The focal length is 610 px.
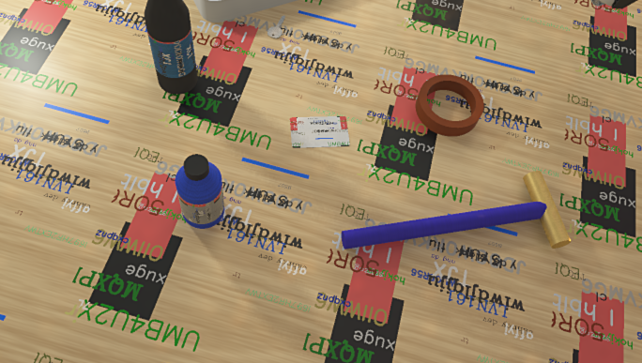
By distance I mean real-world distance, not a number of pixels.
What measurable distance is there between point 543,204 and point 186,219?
0.493m

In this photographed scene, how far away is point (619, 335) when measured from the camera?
2.638ft

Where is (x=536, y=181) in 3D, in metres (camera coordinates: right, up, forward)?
(0.307, 0.000, 0.877)

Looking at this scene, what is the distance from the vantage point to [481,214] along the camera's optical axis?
0.843 m

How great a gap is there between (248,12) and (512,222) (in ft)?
1.759

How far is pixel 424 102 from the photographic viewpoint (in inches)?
36.55

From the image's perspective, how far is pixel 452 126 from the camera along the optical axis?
2.992 feet

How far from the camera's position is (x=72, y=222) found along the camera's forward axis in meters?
0.806

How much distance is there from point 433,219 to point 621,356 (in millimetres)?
294

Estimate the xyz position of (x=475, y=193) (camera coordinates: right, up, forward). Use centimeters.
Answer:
(22.3, -1.8, 88.7)

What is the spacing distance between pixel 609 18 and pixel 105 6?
2.842 feet

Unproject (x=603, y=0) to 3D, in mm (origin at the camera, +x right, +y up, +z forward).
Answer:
(440, 283, 964)

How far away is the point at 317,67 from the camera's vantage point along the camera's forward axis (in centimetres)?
97.3

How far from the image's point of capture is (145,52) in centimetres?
95.5

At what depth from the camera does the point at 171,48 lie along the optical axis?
832mm

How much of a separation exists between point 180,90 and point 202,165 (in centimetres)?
23.2

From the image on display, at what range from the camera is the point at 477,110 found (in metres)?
0.931

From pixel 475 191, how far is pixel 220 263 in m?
0.378
